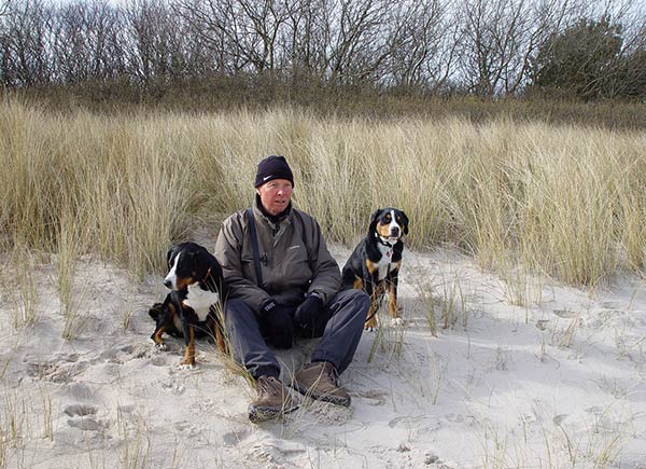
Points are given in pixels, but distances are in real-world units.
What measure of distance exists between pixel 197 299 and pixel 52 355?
2.93 ft

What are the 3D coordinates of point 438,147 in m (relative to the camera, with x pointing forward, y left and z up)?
(6.72, -1.40, 1.05)

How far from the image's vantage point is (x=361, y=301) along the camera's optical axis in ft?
11.0

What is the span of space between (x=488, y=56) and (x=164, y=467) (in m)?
23.1

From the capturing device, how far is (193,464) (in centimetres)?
244

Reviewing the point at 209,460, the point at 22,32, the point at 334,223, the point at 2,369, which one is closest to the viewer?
the point at 209,460

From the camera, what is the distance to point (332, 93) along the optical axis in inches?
501

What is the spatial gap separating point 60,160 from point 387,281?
3.40 metres

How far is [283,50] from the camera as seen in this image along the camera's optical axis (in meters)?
18.8

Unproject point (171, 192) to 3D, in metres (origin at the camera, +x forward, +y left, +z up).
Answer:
(5.01, 1.36, 0.38)

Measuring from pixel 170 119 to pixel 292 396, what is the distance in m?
5.78

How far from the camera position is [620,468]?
253 cm

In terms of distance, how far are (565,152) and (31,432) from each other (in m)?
5.73

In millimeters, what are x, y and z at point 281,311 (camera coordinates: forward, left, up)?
(3355, 250, -460)

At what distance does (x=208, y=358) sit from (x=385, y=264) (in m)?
1.41

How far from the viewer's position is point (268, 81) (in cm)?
1319

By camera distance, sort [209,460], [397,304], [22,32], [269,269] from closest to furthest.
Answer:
[209,460], [269,269], [397,304], [22,32]

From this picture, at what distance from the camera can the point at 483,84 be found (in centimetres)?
2136

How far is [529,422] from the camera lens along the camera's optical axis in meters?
2.88

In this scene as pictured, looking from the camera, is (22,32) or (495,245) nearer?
(495,245)

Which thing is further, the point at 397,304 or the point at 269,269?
the point at 397,304

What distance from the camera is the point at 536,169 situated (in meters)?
5.75

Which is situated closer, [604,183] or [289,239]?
[289,239]
